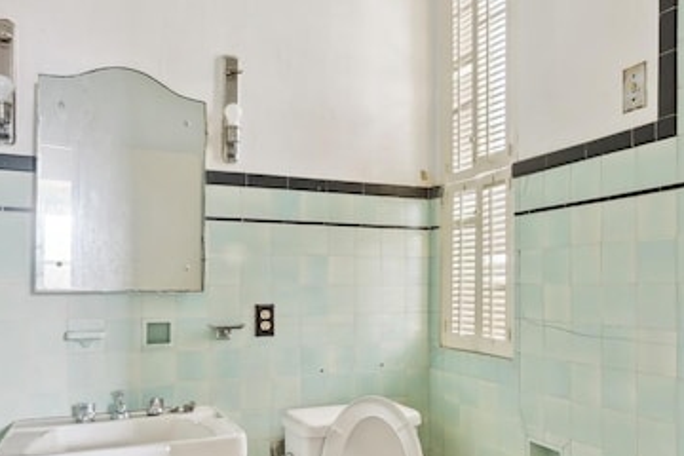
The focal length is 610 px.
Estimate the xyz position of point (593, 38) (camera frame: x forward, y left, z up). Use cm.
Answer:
(176, -72, 54)

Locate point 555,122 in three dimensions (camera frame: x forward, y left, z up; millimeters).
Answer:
(1899, -666, 324)

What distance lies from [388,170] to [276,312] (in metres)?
0.76

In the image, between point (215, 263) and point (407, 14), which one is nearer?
point (215, 263)

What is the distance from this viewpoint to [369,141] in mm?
2513

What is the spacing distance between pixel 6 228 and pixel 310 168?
1069 millimetres

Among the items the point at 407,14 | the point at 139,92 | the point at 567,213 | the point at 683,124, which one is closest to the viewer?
the point at 683,124

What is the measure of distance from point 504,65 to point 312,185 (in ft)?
2.72

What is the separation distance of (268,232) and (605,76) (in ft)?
4.10

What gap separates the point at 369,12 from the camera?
8.35ft

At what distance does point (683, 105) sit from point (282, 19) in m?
1.49

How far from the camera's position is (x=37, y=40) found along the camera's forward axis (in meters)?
2.05

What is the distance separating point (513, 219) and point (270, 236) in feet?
2.92

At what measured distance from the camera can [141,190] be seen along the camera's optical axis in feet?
6.98

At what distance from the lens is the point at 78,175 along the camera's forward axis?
2057mm

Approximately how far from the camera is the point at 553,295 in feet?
6.10

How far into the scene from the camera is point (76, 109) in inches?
81.5

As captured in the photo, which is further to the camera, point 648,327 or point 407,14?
point 407,14

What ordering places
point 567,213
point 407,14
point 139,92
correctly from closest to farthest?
point 567,213, point 139,92, point 407,14

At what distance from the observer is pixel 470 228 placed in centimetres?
233

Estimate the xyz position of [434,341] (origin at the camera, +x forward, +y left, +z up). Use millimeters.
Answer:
(2502, -387, -475)

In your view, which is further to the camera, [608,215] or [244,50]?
[244,50]

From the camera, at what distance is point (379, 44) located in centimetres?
256
